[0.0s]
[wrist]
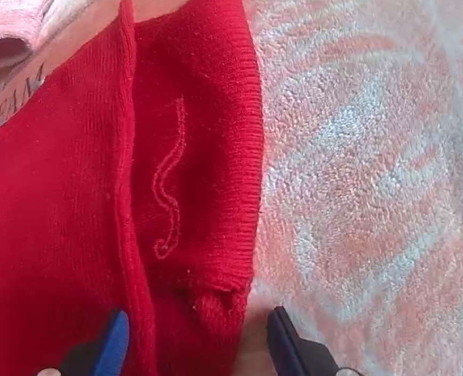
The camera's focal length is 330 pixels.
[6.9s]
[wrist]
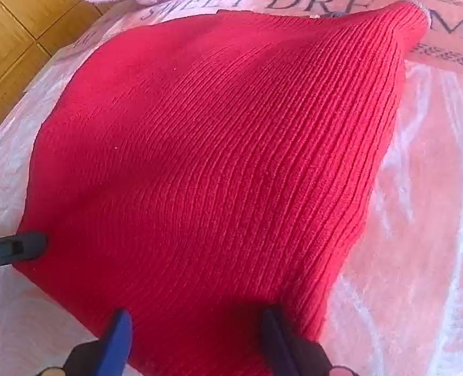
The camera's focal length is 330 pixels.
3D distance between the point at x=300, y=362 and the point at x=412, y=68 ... 204 mm
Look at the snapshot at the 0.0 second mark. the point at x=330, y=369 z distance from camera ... 78 mm
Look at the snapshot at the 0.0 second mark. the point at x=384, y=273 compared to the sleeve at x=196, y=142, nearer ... The point at x=384, y=273
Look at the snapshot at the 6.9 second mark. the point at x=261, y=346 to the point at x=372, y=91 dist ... 118 mm
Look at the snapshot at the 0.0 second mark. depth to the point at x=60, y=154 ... 176 mm
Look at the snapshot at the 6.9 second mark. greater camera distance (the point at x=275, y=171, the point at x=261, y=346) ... The point at x=275, y=171
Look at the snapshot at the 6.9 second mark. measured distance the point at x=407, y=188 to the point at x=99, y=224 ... 157 mm
